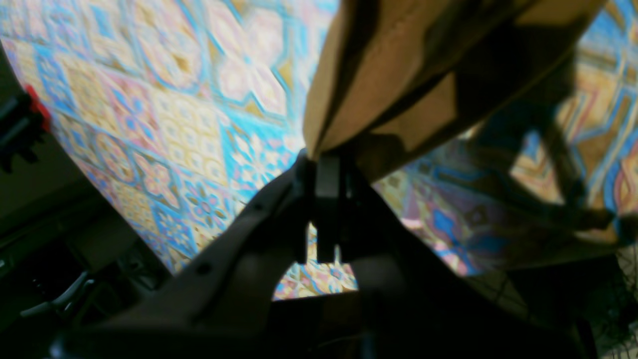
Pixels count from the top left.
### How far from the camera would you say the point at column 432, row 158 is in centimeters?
about 17.3 centimetres

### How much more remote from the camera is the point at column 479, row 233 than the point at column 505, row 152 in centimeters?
about 3.1 centimetres

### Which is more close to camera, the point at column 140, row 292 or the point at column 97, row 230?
the point at column 97, row 230

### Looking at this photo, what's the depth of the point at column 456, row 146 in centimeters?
about 16.3 centimetres

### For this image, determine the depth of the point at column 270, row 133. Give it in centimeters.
about 23.0 centimetres

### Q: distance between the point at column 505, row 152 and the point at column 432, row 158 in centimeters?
about 3.9 centimetres

